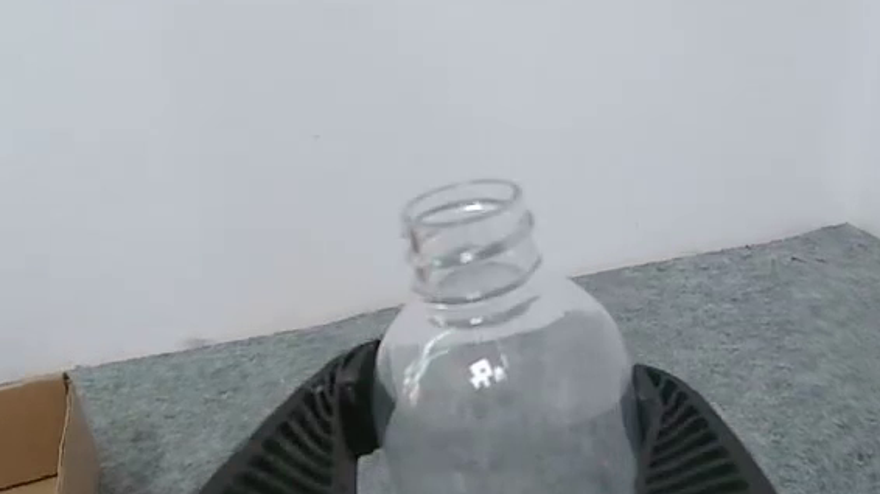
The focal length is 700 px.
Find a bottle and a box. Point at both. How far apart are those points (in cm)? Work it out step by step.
Bottle: pixel (506, 406), depth: about 10.6 cm
Box: pixel (42, 491), depth: about 38.0 cm
Gap across the image: about 27.9 cm
Depth gap = 38.0 - 10.6 = 27.4 cm
Distance = sqrt(gap across the image^2 + depth gap^2) = sqrt(27.9^2 + 27.4^2) = 39.1 cm
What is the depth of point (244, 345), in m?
0.519
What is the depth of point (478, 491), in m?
0.109
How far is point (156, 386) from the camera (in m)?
0.481
